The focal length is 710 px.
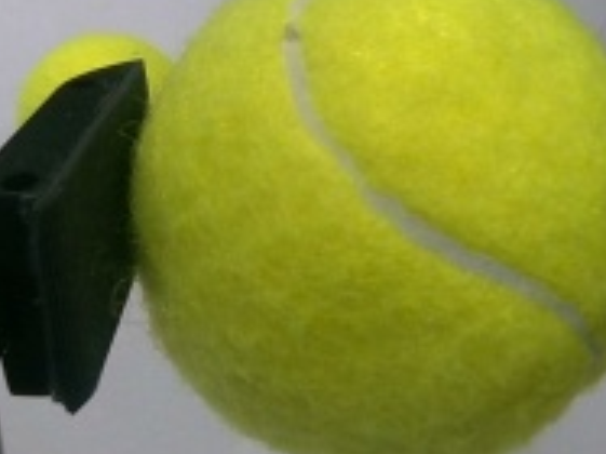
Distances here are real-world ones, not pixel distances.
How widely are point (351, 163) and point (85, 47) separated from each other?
205 mm

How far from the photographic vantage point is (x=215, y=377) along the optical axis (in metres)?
0.089

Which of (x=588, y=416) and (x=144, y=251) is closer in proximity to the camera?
(x=144, y=251)

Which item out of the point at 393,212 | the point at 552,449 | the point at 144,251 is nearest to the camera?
the point at 393,212

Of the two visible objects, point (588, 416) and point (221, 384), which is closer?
point (221, 384)

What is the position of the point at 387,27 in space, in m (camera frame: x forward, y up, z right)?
(0.078, 0.023, 0.010)

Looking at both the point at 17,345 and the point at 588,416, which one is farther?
the point at 588,416

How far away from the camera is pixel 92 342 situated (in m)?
0.089

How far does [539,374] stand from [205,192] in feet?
0.141

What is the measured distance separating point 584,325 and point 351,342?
0.027 meters

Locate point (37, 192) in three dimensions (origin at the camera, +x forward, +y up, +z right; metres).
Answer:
(0.077, 0.004, -0.028)

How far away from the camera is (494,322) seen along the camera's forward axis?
0.075m

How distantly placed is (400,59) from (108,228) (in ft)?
0.144

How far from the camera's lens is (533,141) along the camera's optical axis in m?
0.076

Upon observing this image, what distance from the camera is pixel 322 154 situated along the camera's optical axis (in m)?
0.075

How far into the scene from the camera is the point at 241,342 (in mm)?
83

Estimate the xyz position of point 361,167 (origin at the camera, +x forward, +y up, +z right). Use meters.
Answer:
(0.074, 0.006, 0.006)

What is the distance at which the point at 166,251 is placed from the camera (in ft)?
0.289

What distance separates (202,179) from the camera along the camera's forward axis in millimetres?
82

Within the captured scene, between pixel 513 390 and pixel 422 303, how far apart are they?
0.051ft

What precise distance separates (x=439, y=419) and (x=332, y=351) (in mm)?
15

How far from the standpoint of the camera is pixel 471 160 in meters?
0.073

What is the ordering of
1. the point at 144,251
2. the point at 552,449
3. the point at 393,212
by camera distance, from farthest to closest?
1. the point at 552,449
2. the point at 144,251
3. the point at 393,212
